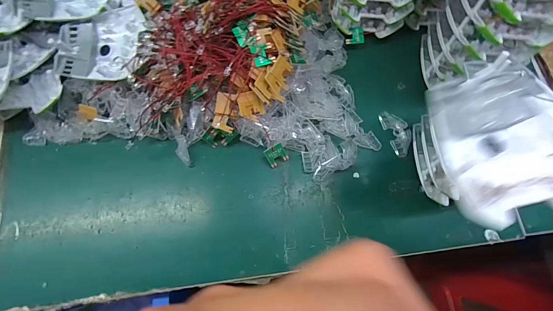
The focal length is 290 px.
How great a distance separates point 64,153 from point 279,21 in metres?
0.307

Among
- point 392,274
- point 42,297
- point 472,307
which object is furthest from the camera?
point 472,307

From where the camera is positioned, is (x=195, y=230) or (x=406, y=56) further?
(x=406, y=56)

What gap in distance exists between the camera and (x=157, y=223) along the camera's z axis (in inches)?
13.57

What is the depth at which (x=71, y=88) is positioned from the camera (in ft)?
1.174

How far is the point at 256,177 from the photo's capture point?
0.370 metres

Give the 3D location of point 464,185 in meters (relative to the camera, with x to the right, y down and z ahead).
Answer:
(0.127, 0.020, 0.198)

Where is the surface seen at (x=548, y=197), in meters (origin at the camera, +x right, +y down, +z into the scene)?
(0.188, 0.029, 0.202)

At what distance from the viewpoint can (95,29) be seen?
361 millimetres

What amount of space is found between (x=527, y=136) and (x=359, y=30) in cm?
26.9

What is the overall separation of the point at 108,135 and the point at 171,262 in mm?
177

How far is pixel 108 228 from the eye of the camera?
1.109 ft

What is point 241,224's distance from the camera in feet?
1.156

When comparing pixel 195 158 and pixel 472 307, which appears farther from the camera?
pixel 472 307

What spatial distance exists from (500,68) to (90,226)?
46.7 centimetres

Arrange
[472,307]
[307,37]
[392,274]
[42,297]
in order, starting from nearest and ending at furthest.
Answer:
[392,274] → [42,297] → [307,37] → [472,307]

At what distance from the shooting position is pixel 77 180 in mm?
352

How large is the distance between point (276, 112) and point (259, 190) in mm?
101

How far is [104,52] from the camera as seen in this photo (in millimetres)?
358

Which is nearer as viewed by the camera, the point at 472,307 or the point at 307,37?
the point at 307,37

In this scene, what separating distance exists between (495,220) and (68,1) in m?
0.496

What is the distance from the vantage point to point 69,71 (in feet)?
1.158

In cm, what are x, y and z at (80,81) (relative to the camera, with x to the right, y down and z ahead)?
(-24.0, -9.1, 35.9)
